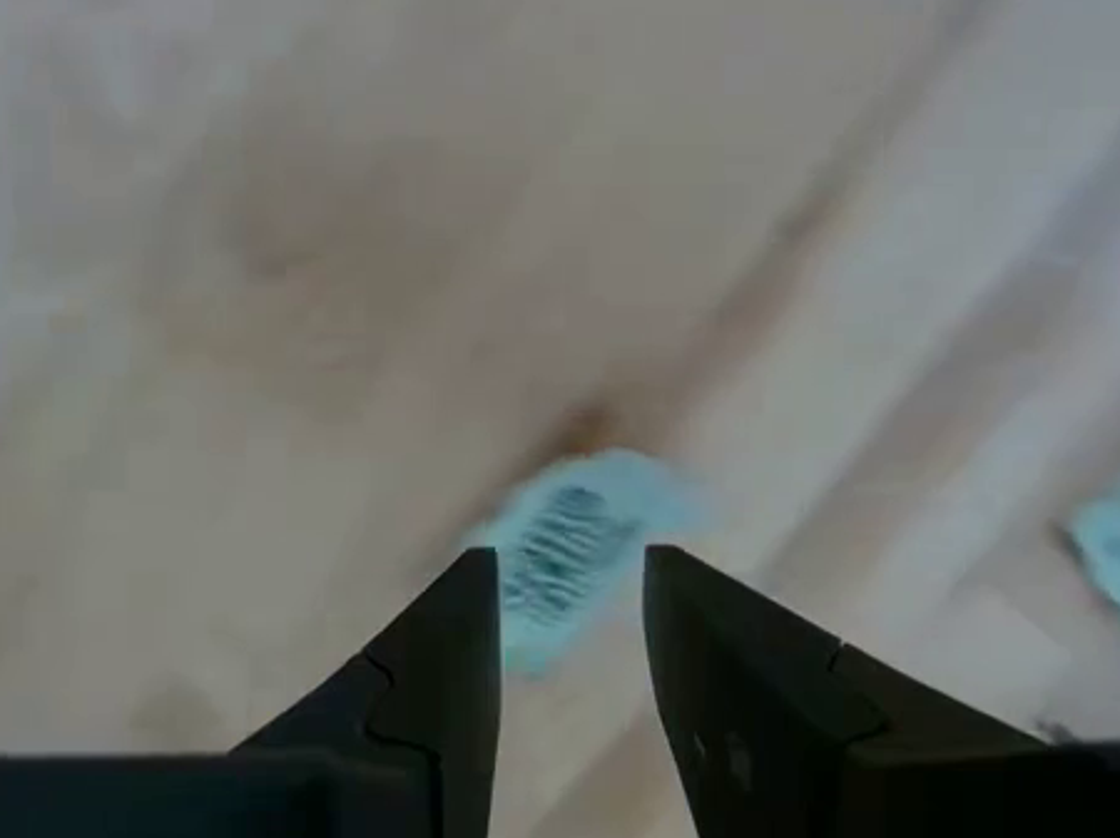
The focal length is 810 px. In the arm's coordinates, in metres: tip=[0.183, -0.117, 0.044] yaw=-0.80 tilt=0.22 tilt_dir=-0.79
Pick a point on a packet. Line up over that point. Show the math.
Packet: pixel (566, 545)
Spot straight below the gripper: (490, 447)
Error right in the image ~ 0.014 m
Error up in the image ~ -0.021 m
Image right, in the arm's axes = (cos(yaw), sin(yaw)) = (cos(-0.80), sin(-0.80)) = (0.697, -0.717)
Image up, in the arm's axes = (-sin(yaw), cos(yaw)) = (0.717, 0.697)
Move = error right * image right + error up * image up = 0.014 * (0.697, -0.717) + (-0.021) * (0.717, 0.697) = (-0.005, -0.025) m
Target = tip + move = (0.183, -0.117) + (-0.005, -0.025) = (0.178, -0.142) m
Distance to move = sqrt((-0.005)**2 + (-0.025)**2) = 0.025 m
Lined up before moving (within 0.02 m)? 0.025 >= 0.02, so no
